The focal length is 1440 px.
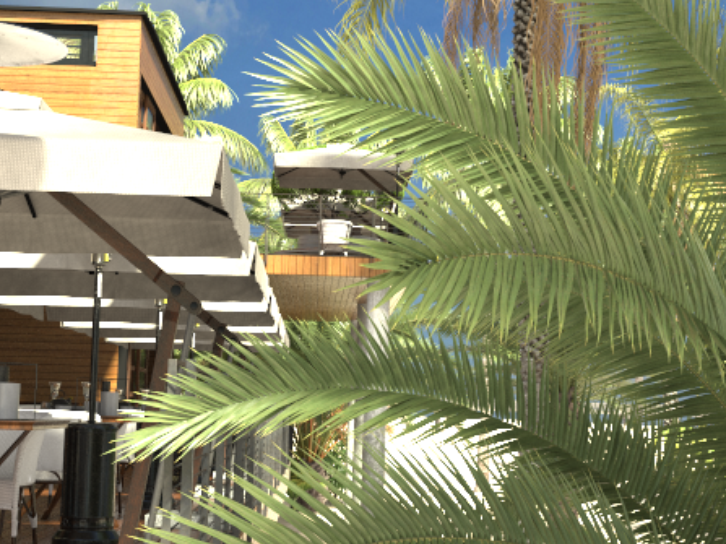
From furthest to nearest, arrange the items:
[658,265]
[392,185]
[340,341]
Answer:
[392,185], [340,341], [658,265]

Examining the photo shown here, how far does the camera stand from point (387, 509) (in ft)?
11.3

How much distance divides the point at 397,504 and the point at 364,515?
0.10 metres

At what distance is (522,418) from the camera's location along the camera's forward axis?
4523mm

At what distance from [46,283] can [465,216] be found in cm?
904

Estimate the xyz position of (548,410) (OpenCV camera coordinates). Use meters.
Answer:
(0.58, 0.43, 4.52)

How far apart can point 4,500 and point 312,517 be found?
4130 mm

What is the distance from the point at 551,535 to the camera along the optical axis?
142 inches

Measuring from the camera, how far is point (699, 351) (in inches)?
121

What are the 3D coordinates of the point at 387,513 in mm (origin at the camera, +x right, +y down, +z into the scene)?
(58, 579, 3437)

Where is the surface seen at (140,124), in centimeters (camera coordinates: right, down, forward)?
(-379, -252, 2457)

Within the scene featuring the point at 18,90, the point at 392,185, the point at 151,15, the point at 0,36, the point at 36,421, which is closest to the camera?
the point at 0,36

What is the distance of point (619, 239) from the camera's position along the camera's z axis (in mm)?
3151

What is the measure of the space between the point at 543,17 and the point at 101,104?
7.68m

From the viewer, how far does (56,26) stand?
23233mm

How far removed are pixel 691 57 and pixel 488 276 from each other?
2390mm

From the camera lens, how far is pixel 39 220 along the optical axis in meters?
8.05

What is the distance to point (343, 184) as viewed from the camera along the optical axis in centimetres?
2693

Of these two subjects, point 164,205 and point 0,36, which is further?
point 164,205

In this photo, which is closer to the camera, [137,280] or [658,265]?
[658,265]

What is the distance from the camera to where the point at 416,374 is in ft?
15.1

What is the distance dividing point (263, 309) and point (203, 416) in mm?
7735

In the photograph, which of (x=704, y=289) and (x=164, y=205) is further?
(x=164, y=205)
